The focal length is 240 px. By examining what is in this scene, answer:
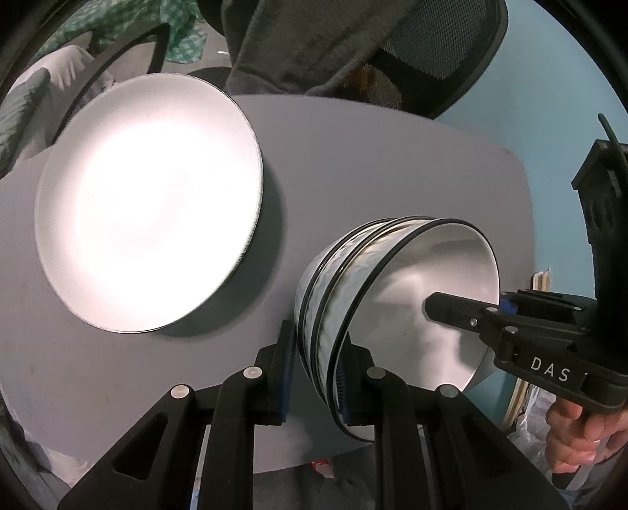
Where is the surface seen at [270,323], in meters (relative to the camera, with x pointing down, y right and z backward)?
(0.045, -0.033, -0.181)

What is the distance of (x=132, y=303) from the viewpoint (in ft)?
0.428

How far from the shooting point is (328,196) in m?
0.188

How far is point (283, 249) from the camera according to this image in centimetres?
18.1

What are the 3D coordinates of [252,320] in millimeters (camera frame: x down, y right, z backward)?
(42, -46, -178)

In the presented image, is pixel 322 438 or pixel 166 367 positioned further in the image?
pixel 322 438

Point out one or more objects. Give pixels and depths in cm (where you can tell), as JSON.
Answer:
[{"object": "dark mesh office chair", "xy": [432, 51]}, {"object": "blue wall", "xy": [542, 110]}, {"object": "grey table", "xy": [353, 157], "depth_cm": 19.3}]

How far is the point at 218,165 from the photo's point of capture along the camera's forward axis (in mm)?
145

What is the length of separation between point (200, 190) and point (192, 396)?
13.4cm

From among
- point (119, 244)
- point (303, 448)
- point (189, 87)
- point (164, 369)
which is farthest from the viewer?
point (303, 448)

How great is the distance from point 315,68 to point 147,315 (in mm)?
392

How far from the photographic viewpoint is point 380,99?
314 mm

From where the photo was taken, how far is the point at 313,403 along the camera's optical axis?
0.195m

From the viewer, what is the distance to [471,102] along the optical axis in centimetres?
36.6

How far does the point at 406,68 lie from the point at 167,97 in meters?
0.306

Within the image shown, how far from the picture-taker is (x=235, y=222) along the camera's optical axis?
0.468ft

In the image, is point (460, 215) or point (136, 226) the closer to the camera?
point (136, 226)

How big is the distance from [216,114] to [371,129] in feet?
0.461
